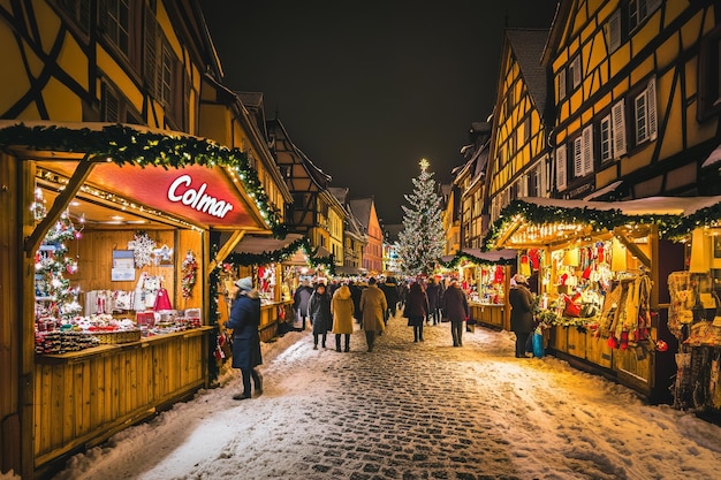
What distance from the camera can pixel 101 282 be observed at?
34.2 ft

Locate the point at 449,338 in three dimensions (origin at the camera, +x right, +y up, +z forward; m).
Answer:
(2.95, -3.28, 17.44)

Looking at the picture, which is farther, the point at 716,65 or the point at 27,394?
the point at 716,65

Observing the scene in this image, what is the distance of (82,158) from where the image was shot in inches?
200

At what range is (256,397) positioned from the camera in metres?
8.65

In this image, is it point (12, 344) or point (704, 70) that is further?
point (704, 70)

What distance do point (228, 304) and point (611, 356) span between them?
9.01 metres

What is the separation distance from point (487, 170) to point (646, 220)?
18945 mm

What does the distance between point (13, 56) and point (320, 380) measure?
7.08 metres

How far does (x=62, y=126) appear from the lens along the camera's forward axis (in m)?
4.74

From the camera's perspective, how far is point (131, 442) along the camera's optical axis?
617 cm

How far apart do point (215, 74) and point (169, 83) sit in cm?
465

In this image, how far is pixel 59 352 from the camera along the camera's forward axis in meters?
5.59

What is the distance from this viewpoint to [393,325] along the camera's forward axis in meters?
23.4

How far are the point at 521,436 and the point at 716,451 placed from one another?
83.7 inches

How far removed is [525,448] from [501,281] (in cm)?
1540

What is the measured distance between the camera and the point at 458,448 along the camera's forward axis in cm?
610

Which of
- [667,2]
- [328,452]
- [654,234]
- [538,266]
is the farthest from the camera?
[538,266]

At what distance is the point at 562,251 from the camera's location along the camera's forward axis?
1377 cm

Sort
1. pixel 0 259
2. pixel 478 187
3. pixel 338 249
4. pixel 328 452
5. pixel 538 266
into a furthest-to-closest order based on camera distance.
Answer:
pixel 338 249 > pixel 478 187 > pixel 538 266 > pixel 328 452 > pixel 0 259

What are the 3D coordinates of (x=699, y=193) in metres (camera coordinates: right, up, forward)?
(6.05, 0.82, 9.41)

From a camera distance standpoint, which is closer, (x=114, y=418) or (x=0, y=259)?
(x=0, y=259)

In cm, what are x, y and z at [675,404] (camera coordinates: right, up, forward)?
(466, -244, 780)
